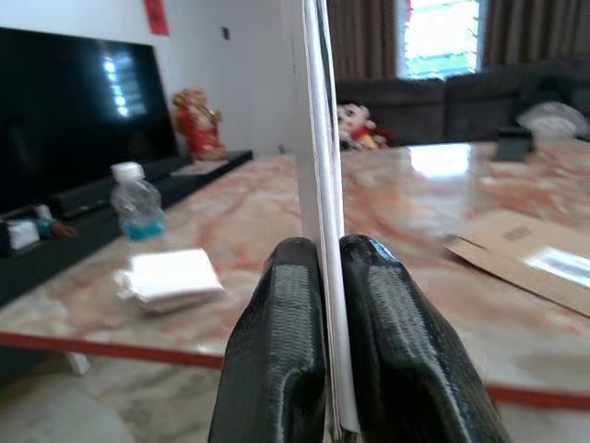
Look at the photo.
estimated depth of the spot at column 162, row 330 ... 34.6 centimetres
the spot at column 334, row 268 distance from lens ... 7.4 centimetres
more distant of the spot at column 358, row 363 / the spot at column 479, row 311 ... The spot at column 479, row 311
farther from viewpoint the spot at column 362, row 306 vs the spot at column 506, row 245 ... The spot at column 506, row 245
